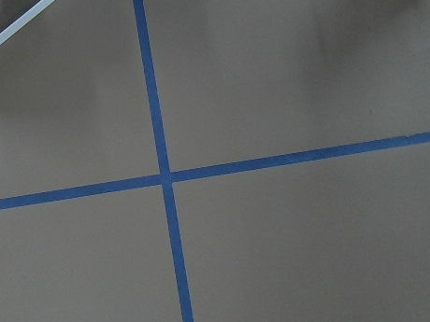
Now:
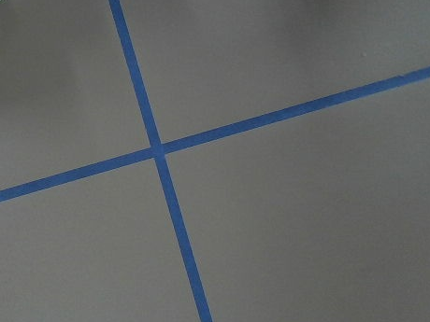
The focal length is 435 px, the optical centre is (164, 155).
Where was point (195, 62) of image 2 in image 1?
[212, 98]
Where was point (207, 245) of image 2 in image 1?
[201, 275]
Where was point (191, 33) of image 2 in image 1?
[211, 70]
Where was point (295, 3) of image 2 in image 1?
[314, 54]
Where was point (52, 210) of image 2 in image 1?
[59, 222]
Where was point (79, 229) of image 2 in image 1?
[82, 243]
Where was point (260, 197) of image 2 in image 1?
[258, 235]
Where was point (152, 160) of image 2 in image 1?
[160, 186]
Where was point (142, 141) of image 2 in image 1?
[152, 167]
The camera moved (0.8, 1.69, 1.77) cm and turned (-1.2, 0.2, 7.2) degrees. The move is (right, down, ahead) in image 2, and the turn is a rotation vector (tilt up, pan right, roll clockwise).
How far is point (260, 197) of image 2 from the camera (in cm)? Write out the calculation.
Same point in image 1: (258, 235)
Lens distortion: small
With the camera's turn undone = (258, 235) rotated by (1.2, -0.2, -7.2) degrees = (265, 213)
Parallax in y = 213 − 197 = 16 px
Pixels from centre = 213 − 155 = 58 px
Depth = (focal length × move down − pixels from centre × move ahead) ÷ parallax = (435 × 1.69 − 58 × 1.77) ÷ 16 = (735.15 − 102.66) ÷ 16 = 632.49 ÷ 16 = 39.5 cm
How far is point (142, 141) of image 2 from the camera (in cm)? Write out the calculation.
Same point in image 1: (152, 167)
Lens distortion: small
With the camera's turn undone = (152, 167) rotated by (1.2, -0.2, -7.2) degrees = (152, 159)
Parallax in y = 159 − 141 = 18 px
Pixels from centre = 159 − 155 = 4 px
Depth = (focal length × move down − pixels from centre × move ahead) ÷ parallax = (435 × 1.69 − 4 × 1.77) ÷ 18 = (735.15 − 7.08) ÷ 18 = 728.07 ÷ 18 = 40.4 cm
